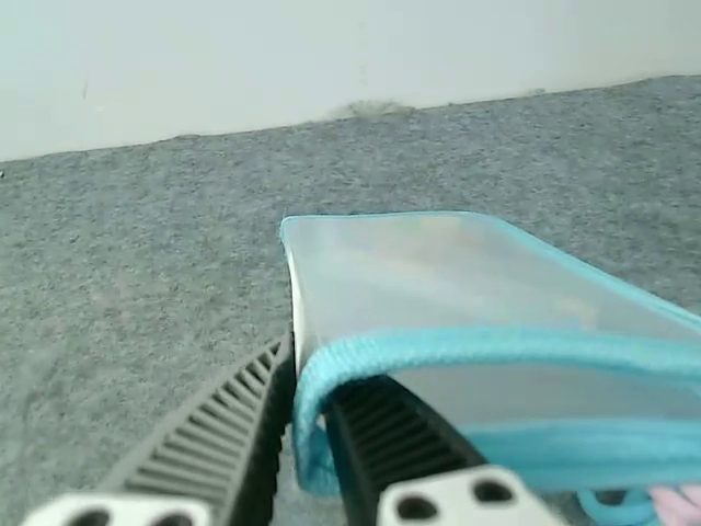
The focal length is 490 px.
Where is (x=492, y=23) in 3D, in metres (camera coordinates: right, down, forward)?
(0.103, -0.169, 0.354)

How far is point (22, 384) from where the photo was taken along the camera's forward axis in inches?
9.05

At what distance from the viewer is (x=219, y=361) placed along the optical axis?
226mm

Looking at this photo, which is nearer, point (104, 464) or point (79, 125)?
point (104, 464)

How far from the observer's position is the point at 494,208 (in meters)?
0.278

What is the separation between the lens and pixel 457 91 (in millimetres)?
381

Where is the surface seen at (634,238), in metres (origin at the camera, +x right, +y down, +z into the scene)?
(0.146, -0.011, 0.252)

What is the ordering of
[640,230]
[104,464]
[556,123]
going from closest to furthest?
[104,464] < [640,230] < [556,123]

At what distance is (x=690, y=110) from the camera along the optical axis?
0.326m

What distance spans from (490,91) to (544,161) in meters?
0.108

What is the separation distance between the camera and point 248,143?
35.5 centimetres

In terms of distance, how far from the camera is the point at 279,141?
1.154ft

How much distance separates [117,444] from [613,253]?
0.244 meters

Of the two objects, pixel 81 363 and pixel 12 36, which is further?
pixel 12 36

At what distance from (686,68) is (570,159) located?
18.8 cm

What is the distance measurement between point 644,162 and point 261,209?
0.229 metres

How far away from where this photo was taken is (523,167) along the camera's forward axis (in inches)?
11.85

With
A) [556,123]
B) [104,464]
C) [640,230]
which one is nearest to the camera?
[104,464]

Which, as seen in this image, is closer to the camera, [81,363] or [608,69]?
[81,363]

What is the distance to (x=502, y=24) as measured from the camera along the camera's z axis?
0.356 m

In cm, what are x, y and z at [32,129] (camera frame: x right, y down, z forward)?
(-22.8, -9.4, 35.7)

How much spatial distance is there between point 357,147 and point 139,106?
0.161 meters
